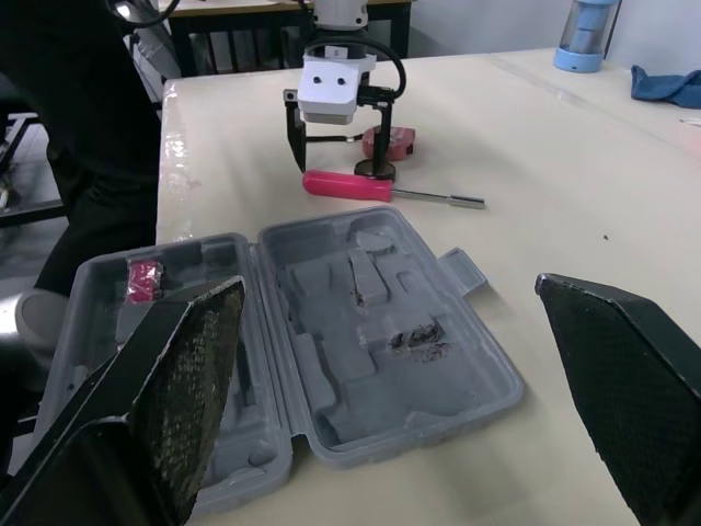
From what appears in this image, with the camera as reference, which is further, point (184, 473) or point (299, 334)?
point (299, 334)

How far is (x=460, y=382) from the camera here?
24.6 cm

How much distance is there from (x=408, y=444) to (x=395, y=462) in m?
0.013

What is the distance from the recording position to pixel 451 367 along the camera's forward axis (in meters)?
0.254

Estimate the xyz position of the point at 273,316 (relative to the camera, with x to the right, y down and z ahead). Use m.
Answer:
(-0.048, 0.035, 0.273)

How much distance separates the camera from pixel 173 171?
1.527ft

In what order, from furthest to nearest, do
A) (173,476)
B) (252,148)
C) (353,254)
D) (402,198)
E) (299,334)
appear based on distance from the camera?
(252,148) → (402,198) → (353,254) → (299,334) → (173,476)

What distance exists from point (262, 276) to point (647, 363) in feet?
0.860

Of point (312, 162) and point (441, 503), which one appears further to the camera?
point (312, 162)

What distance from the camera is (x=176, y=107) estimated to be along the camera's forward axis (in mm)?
621

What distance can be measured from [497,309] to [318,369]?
13.3 cm

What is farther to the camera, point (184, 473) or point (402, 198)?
point (402, 198)

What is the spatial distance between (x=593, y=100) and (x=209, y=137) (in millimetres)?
548

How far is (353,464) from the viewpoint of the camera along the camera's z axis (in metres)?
0.208

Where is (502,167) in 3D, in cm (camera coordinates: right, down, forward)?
(16.3, -10.0, 45.4)

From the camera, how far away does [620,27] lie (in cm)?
76.9

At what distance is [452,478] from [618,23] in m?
0.898

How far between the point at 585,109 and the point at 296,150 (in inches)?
17.37

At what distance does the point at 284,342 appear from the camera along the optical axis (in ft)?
0.841

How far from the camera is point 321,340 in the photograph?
27.0 centimetres

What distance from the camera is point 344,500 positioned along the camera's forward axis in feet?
0.671

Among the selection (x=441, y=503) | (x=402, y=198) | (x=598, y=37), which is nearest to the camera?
(x=441, y=503)

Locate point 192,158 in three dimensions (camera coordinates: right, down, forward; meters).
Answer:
(-0.179, -0.117, 0.487)
